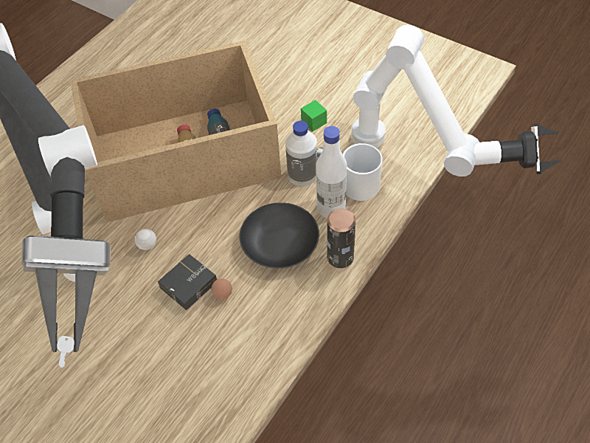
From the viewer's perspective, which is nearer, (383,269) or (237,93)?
(237,93)

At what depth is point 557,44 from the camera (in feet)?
9.88

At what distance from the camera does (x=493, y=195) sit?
2.58m

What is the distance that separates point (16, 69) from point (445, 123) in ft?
2.52

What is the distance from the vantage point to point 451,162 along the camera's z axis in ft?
4.67

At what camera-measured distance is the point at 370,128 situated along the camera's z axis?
5.245 feet

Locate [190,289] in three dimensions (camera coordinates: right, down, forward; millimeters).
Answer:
(-199, 129, 1412)

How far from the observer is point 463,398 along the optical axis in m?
2.15

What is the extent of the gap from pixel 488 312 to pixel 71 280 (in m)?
1.36

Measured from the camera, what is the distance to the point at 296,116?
1.70 metres

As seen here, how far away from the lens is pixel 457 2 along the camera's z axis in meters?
3.19

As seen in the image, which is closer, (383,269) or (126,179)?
(126,179)

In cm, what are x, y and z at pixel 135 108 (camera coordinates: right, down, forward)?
(-35.7, -25.2, 165.4)

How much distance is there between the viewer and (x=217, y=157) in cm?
148.7

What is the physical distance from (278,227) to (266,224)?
1.00 inches

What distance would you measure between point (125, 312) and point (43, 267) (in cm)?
43.2

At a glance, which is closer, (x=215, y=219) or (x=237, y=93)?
(x=215, y=219)
